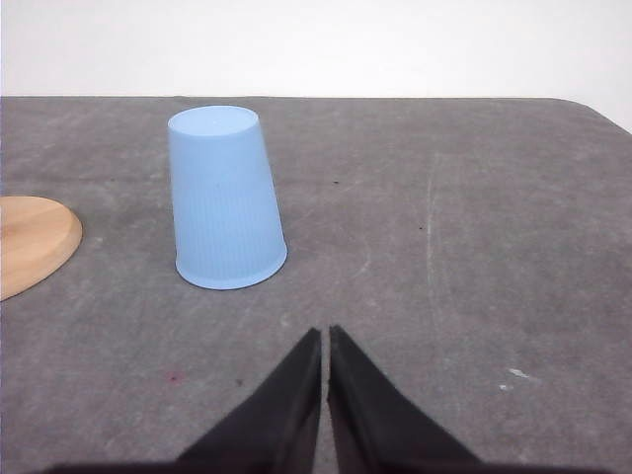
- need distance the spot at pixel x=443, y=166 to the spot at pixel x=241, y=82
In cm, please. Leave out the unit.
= 35.7
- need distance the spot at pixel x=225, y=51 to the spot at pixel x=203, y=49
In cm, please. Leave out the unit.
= 3.2
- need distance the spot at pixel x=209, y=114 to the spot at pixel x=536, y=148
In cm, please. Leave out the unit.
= 40.0
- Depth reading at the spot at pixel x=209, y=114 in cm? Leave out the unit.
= 29.8
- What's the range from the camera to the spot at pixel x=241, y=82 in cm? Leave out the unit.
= 68.1
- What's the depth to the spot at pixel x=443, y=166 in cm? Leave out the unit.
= 48.8
